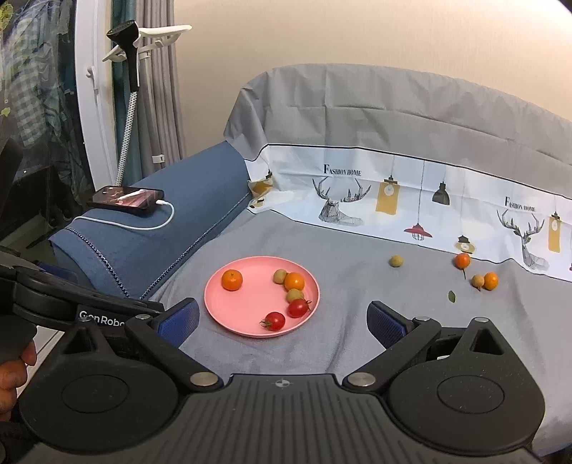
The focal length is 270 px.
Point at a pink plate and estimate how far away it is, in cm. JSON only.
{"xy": [243, 314], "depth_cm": 43.7}
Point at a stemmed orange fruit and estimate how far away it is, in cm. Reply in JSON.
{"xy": [462, 261], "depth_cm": 51.7}
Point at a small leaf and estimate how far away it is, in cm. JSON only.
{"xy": [451, 296], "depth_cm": 45.8}
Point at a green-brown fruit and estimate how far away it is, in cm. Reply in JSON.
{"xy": [396, 261], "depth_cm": 54.6}
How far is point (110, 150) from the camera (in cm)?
98.2
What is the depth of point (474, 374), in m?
0.050
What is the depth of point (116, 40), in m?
0.559
